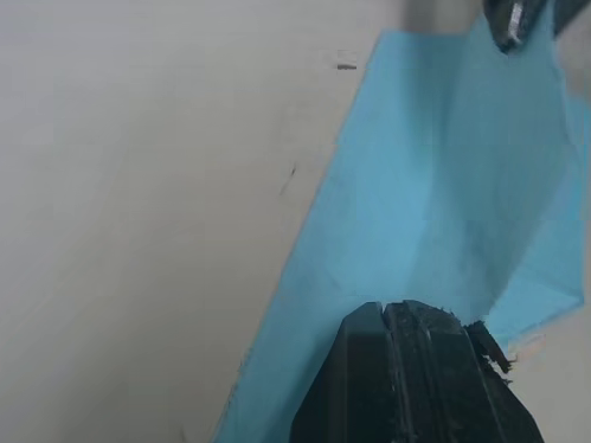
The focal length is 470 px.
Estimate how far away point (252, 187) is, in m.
0.121
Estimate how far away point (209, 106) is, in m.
0.133
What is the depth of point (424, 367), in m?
0.066
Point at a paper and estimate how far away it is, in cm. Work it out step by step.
Location: (447, 206)
Opposite edges: (304, 224), (540, 323)
Apparent size = sqrt((540 - 304)^2 + (323 - 224)^2) = 256 px
Real size ≈ 6.0 cm
Depth = focal length * real size / apparent size = 470 * 6.0 / 256 = 11.0 cm
